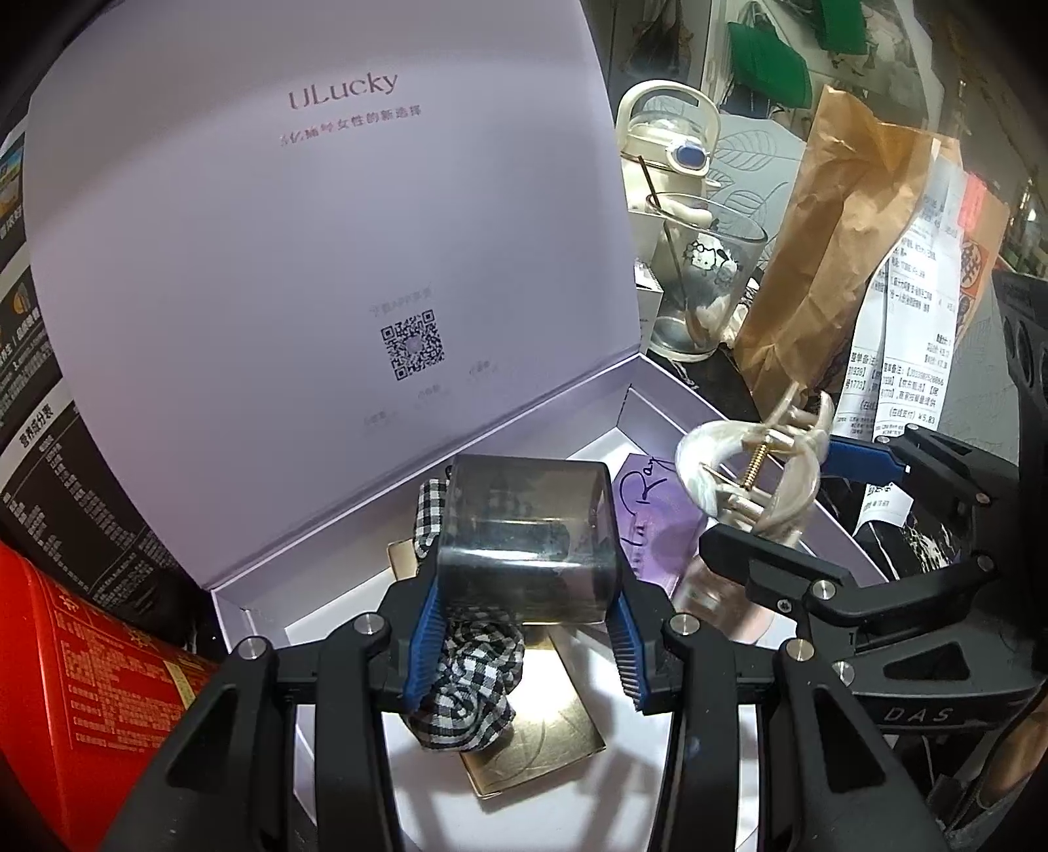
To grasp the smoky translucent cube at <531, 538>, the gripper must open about 5 centimetres.
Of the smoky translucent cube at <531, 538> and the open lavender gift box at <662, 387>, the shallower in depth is the smoky translucent cube.
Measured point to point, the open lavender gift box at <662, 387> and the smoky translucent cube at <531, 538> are 12 centimetres apart.
